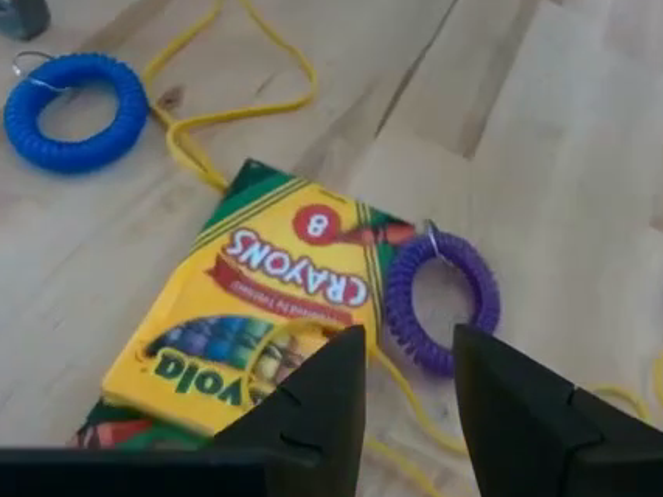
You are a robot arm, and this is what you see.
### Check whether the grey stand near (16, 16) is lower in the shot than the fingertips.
no

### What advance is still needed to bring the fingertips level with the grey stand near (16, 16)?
about 4.9 in

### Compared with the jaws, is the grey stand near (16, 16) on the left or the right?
left

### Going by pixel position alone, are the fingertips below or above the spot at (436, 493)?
above

